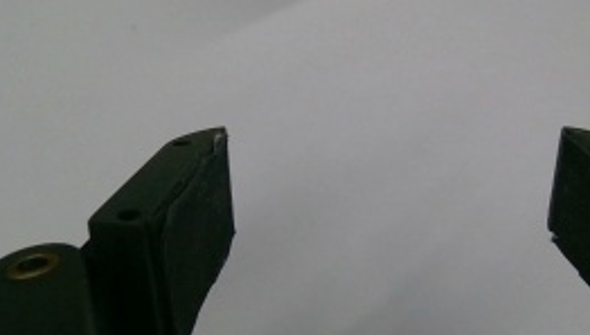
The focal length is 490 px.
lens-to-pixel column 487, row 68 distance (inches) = 9
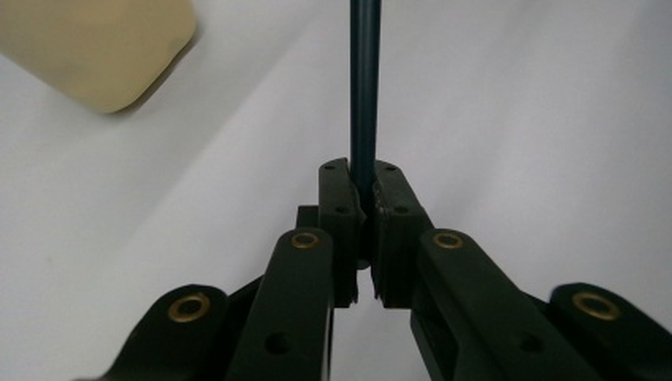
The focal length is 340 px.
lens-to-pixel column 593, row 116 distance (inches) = 6
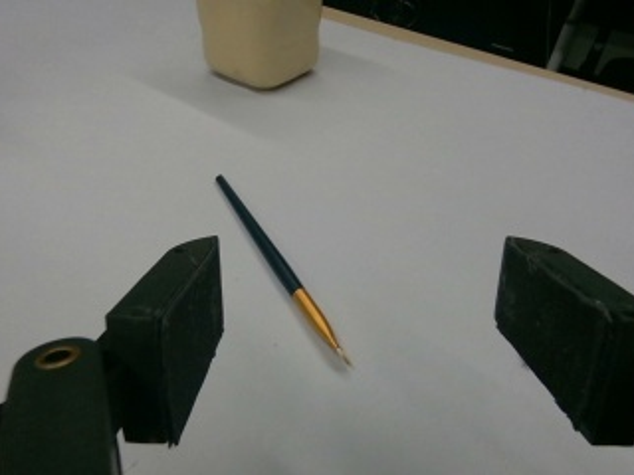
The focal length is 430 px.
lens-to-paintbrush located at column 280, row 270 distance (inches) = 8
